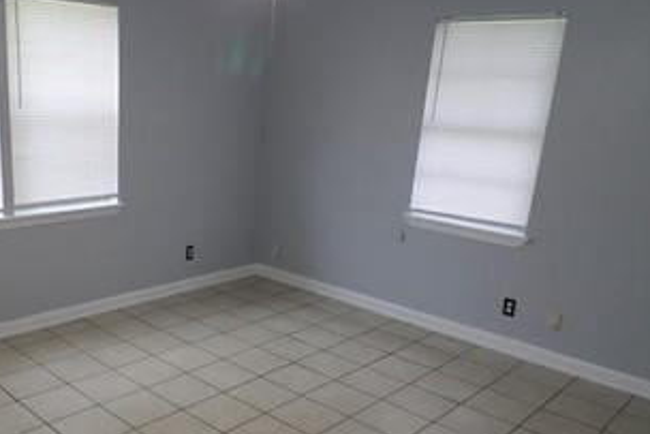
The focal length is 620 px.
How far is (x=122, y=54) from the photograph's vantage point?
13.3 feet

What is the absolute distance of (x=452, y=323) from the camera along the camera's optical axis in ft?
14.9

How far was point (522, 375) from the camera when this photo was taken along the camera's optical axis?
4.04 m

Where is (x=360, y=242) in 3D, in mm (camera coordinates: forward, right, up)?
(4889, 228, -208)

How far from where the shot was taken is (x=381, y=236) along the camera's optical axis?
4.78 metres

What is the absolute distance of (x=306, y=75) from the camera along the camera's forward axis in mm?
5000

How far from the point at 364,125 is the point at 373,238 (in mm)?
837

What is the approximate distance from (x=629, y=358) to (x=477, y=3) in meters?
2.29

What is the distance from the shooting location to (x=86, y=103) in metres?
3.88

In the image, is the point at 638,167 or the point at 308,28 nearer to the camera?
the point at 638,167

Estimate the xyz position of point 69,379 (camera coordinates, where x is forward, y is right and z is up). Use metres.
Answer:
(3.19, -1.43, -0.91)

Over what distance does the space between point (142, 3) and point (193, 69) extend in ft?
2.08

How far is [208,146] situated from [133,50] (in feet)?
3.24

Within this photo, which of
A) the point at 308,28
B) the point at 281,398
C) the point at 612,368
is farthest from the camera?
the point at 308,28

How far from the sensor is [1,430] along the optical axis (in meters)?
2.60

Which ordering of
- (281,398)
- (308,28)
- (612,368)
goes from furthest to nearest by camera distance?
(308,28), (612,368), (281,398)

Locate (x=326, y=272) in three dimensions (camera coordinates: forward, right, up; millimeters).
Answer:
(5107, -26, -460)

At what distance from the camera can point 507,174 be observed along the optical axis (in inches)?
168

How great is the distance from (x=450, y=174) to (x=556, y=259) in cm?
86

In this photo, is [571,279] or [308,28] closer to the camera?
[571,279]

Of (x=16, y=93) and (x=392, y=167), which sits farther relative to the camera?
(x=392, y=167)

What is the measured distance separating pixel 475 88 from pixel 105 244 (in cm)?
265

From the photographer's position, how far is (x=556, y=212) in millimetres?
4094
